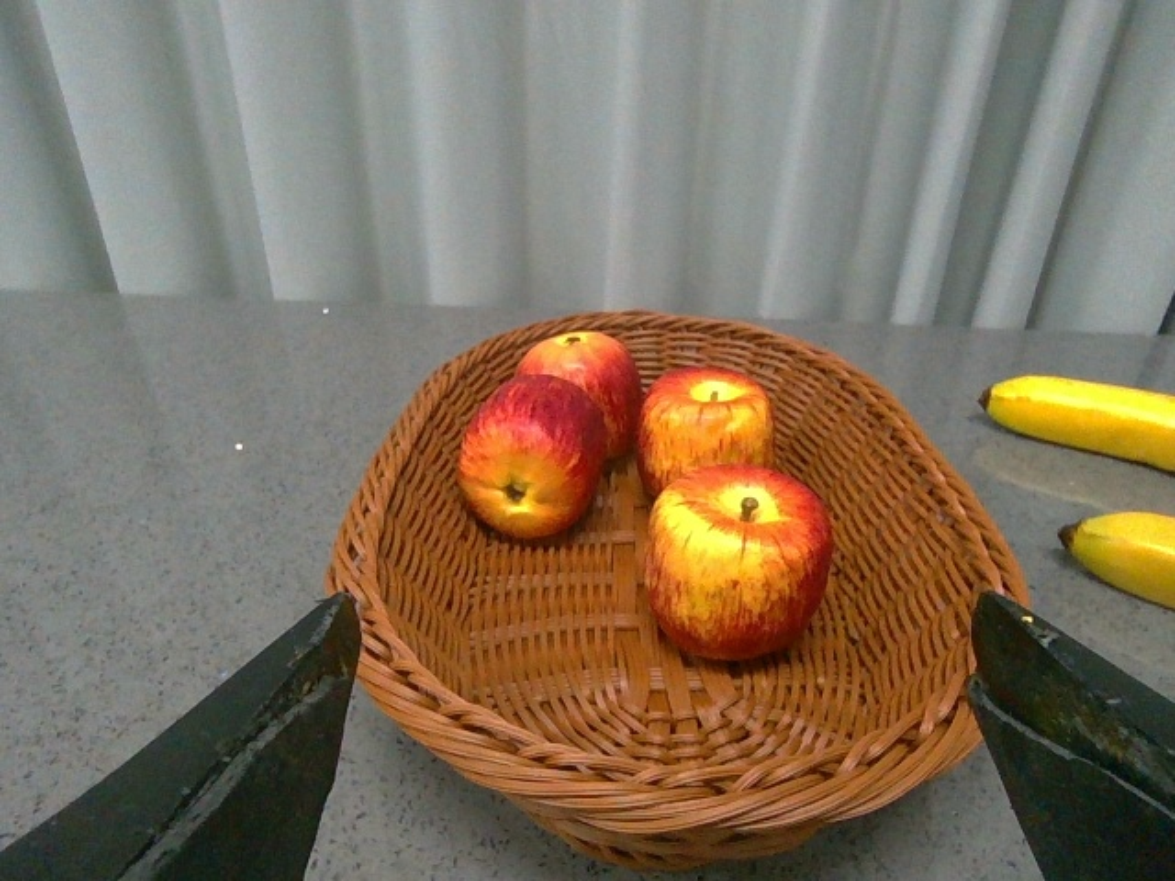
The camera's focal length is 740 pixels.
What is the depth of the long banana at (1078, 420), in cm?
46.1
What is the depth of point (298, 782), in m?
0.082
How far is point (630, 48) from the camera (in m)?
0.561
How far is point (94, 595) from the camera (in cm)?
32.4
